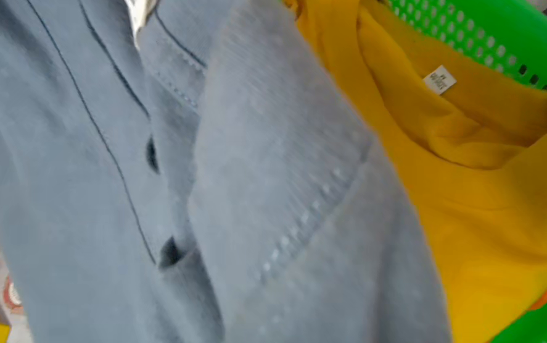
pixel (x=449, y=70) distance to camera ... 10 in
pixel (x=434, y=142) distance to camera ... 9 in
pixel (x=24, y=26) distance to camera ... 5 in
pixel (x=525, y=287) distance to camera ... 8 in
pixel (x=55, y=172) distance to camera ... 6 in
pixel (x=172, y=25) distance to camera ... 4 in
